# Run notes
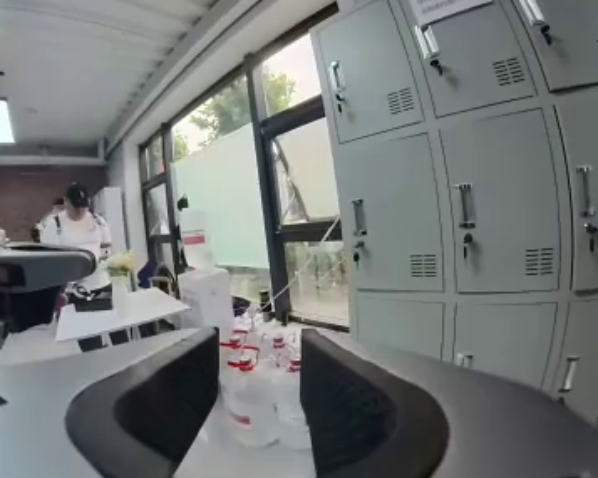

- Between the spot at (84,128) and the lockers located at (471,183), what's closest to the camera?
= lockers located at (471,183)
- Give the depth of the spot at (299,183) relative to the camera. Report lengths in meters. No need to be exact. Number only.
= 1.9
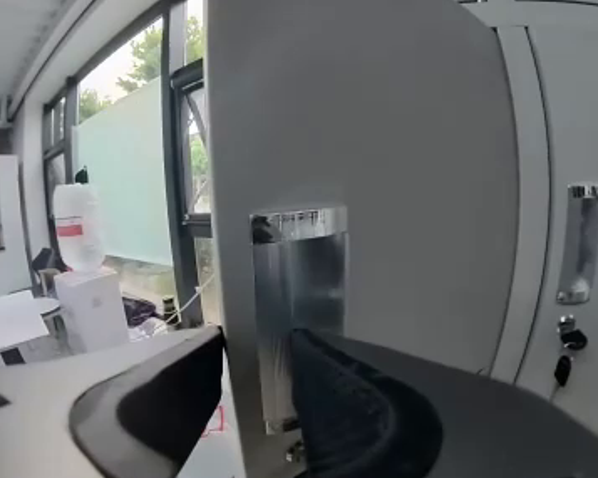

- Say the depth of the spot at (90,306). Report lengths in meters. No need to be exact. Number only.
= 1.1
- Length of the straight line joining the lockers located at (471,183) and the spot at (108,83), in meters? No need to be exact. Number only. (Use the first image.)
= 3.3
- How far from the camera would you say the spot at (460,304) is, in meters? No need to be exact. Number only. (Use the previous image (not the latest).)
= 0.6
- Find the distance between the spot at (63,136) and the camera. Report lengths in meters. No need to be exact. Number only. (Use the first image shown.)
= 2.8
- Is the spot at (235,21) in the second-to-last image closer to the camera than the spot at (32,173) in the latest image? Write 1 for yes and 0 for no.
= 1
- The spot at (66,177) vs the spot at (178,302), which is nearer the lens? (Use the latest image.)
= spot at (178,302)
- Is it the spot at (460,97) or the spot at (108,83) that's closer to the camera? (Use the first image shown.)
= spot at (460,97)
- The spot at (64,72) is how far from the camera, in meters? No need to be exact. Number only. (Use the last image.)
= 1.5
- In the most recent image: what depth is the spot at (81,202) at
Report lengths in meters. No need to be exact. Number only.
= 1.0
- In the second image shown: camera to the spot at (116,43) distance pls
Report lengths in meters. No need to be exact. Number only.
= 1.3
